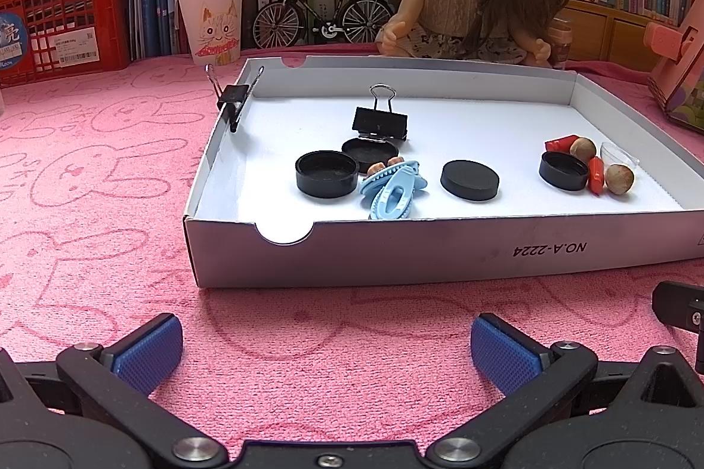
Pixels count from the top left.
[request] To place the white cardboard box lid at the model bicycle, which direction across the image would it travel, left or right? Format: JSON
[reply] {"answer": "left"}
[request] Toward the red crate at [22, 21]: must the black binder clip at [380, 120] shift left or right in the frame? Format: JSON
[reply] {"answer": "left"}
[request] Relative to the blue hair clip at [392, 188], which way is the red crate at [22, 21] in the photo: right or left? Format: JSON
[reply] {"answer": "left"}
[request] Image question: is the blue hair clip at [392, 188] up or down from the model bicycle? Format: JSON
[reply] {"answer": "down"}
